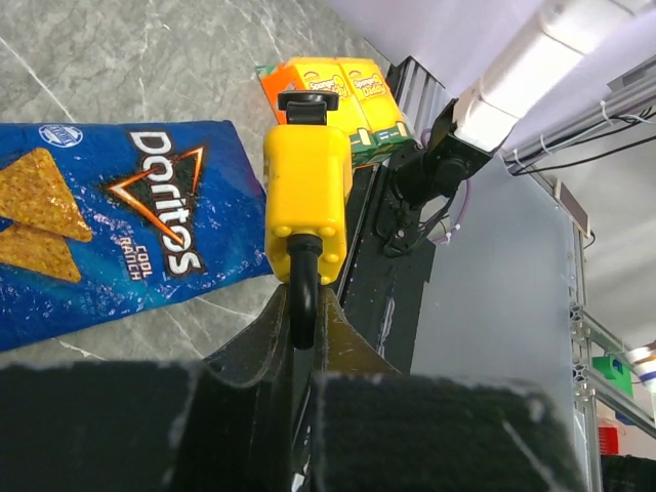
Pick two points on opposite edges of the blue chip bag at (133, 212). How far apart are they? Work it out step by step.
Real size ≈ 16.4 cm
Opposite edges: (132, 124), (135, 312)
Apparent size = √((135 - 132)² + (312 - 124)²) = 188 px
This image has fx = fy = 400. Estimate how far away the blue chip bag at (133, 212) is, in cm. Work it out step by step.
Depth = focal length · real size / apparent size = 400 · 16.4 / 188 = 34.9 cm
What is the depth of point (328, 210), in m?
0.112
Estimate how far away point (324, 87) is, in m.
0.457
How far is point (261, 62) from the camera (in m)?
0.509
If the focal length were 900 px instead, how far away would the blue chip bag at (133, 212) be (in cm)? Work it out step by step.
Depth = focal length · real size / apparent size = 900 · 16.4 / 188 = 78.5 cm
